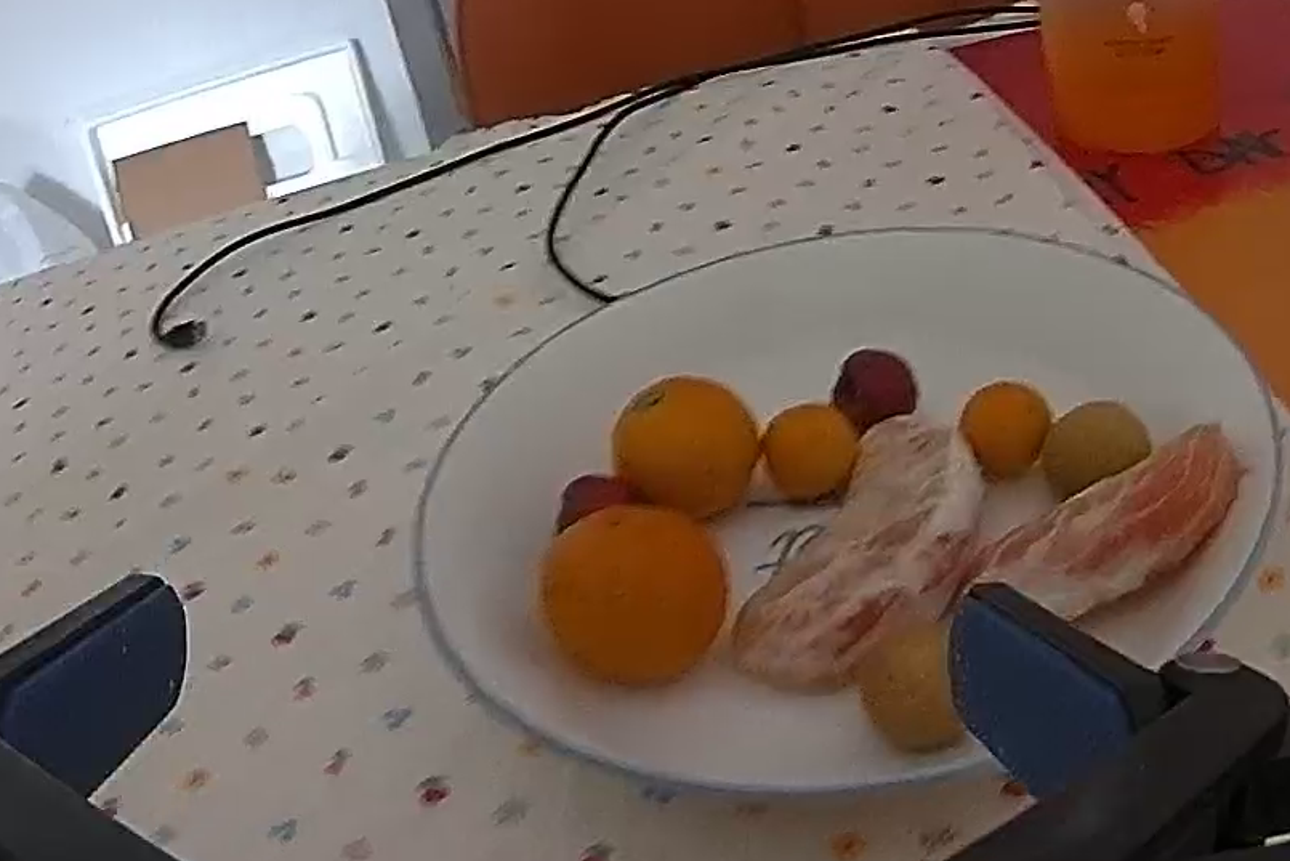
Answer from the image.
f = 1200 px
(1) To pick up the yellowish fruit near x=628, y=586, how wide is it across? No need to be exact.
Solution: 4 centimetres
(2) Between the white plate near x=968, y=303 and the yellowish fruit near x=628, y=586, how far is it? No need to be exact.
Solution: 14 centimetres
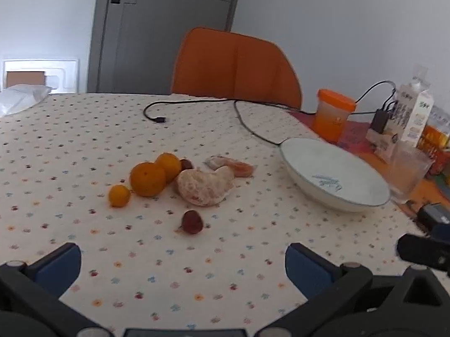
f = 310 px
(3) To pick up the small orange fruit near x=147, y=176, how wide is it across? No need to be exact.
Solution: 4 centimetres
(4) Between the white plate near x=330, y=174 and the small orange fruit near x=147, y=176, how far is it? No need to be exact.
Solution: 34 centimetres
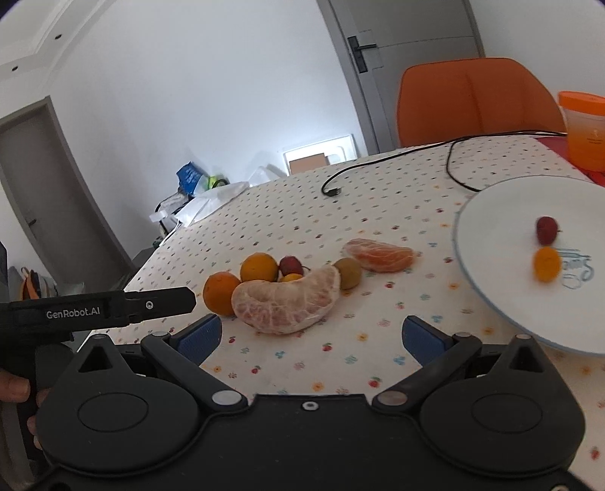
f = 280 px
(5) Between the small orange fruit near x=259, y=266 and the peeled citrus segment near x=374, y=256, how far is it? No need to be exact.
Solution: 10 centimetres
